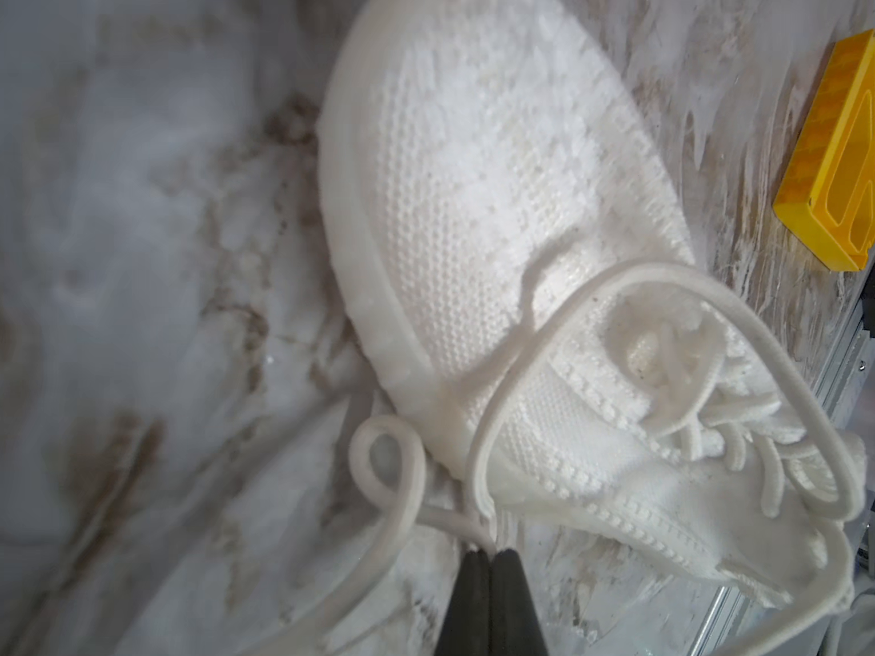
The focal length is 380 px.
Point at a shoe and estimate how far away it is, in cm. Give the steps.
Location: (583, 375)
Endpoints: (352, 467), (691, 246)
Size in pixels = sqrt((691 - 352)^2 + (467 - 246)^2) = 405 px
Actual size ≈ 9.3 cm
Depth = focal length * actual size / size in pixels = 380 * 9.3 / 405 = 8.7 cm
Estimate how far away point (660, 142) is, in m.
0.139
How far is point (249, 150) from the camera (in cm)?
7.1
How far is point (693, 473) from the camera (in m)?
0.104
